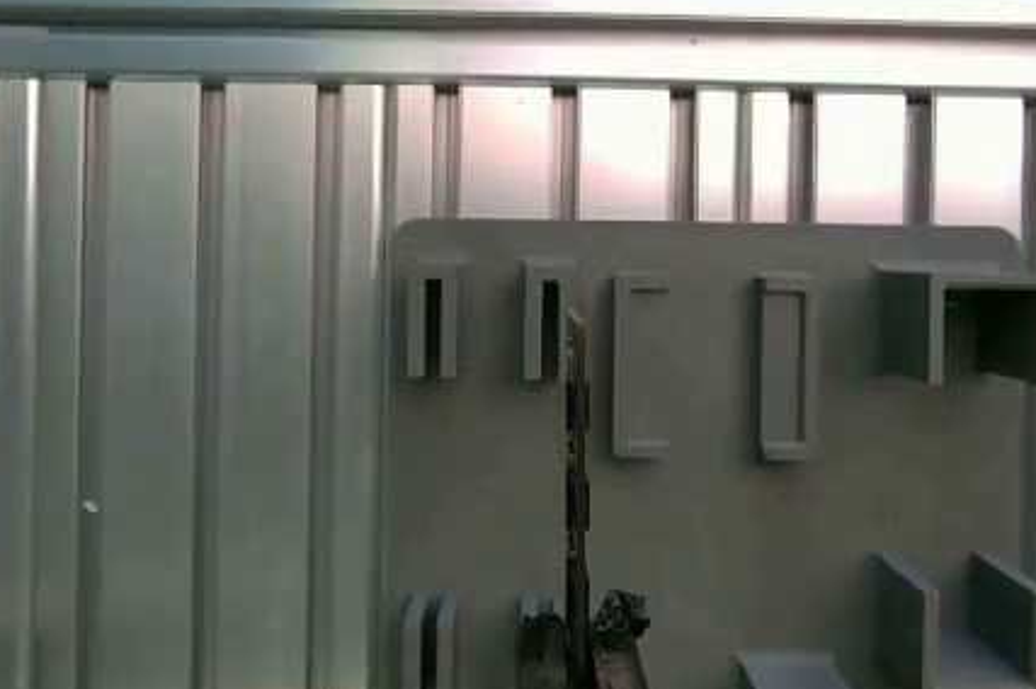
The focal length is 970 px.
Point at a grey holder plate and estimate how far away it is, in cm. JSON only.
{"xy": [814, 428], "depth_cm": 30.2}
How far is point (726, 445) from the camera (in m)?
0.31
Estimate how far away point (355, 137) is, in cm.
32.2
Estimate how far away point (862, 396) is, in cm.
31.4
